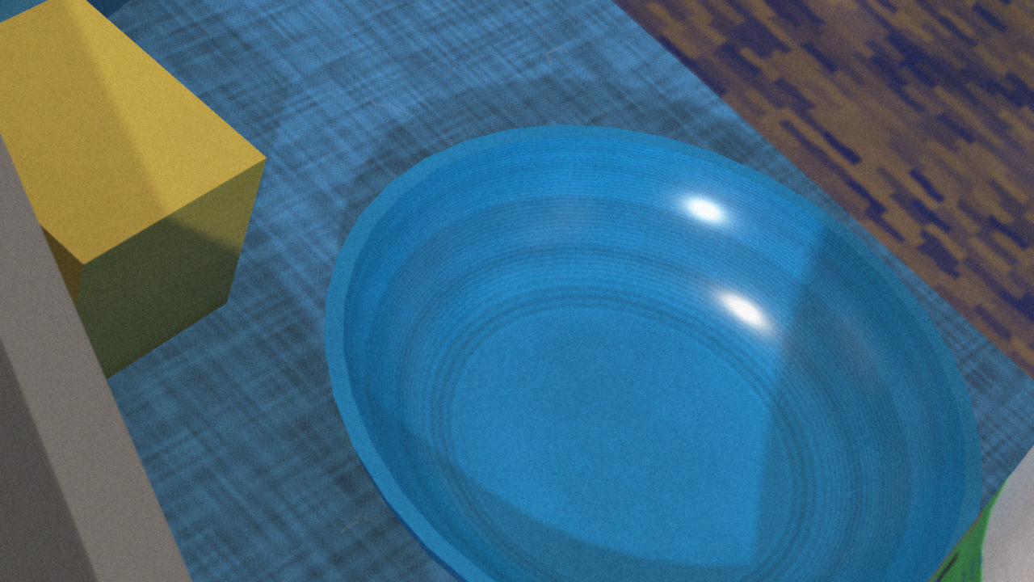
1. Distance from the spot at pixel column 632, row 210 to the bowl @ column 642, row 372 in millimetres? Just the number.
31
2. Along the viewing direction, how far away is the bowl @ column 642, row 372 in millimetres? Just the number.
370
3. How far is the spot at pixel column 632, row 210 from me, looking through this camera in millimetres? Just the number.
382
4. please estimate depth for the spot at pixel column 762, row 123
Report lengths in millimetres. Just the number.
1884
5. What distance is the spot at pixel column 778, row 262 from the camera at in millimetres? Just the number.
381
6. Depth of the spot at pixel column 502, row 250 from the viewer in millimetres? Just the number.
372
